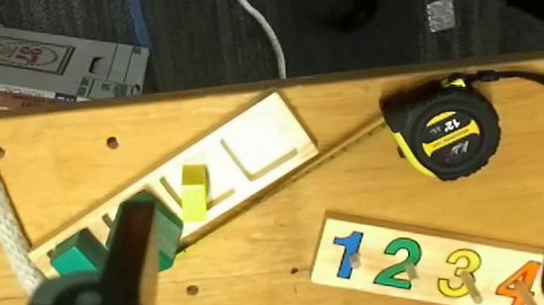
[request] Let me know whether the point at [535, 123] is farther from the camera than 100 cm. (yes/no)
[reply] no
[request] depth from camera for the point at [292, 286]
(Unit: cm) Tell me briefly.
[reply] Estimated at 55.2 cm.
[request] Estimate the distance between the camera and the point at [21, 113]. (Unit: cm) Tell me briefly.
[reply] Maybe 50.7 cm.
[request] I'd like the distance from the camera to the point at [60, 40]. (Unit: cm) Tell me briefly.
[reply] It's 138.2 cm away.
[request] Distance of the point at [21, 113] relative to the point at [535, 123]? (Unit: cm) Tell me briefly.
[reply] Somewhere around 35.8 cm.
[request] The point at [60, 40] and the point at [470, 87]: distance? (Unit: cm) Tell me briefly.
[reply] They're about 107.3 cm apart.
